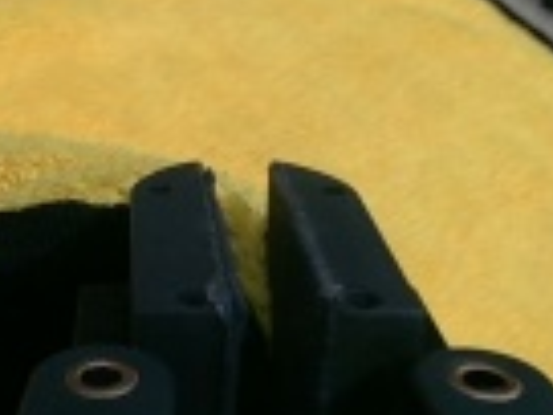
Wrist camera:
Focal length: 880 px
Let me know the depth of the cloth near column 437, row 99. Measure in cm.
29.6 centimetres
How much further from the camera does the surface at column 461, row 63 appear to be than the surface at column 10, row 99? Measure in cm.
10.7 centimetres
Which is at a greater distance from the camera, the surface at column 526, row 307 or the surface at column 502, row 38?
The surface at column 502, row 38
I'd like to know the distance between the surface at column 10, row 99 and the cloth near column 437, row 99. Measure in cm.
14.5 centimetres
Quick one: depth of the surface at column 449, row 270? Measure in cm.
24.2 centimetres
